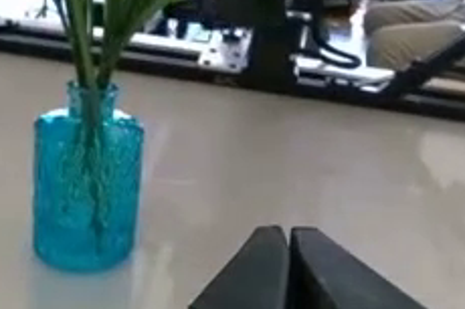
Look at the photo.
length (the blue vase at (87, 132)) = 11.0 cm.
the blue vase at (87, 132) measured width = 6.2 cm.
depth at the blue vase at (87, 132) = 37.5 cm.
